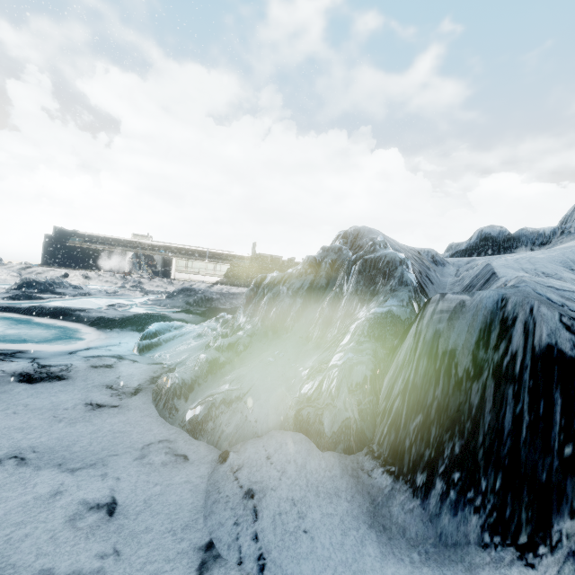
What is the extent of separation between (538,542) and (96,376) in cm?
828

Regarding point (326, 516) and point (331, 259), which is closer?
point (326, 516)

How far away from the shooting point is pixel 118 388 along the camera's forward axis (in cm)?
668

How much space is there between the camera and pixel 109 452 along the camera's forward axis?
183 inches

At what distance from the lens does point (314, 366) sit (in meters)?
5.30

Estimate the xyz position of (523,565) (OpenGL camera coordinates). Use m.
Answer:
(2.04, -2.41, -2.49)

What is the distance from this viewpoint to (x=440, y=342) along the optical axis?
143 inches

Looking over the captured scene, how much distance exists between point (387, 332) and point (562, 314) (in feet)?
7.12

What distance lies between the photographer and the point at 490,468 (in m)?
2.92

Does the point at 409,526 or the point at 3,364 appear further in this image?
the point at 3,364

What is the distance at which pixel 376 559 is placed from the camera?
2.93 m

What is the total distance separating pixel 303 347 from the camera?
6246 mm

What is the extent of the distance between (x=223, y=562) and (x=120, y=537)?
118 centimetres

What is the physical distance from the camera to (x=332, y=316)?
6.24m

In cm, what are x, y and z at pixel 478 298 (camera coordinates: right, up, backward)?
(236, -14, -356)

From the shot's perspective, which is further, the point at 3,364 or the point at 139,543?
the point at 3,364

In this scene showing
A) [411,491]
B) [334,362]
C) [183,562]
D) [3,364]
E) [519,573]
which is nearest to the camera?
[519,573]

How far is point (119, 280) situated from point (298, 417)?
32653 millimetres

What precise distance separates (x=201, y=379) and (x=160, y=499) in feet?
8.10

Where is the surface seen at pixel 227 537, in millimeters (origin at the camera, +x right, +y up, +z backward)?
(-676, -2832, -3254)

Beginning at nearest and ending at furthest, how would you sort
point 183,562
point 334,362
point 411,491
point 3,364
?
1. point 183,562
2. point 411,491
3. point 334,362
4. point 3,364

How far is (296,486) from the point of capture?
12.3ft

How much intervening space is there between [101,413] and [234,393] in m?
2.77
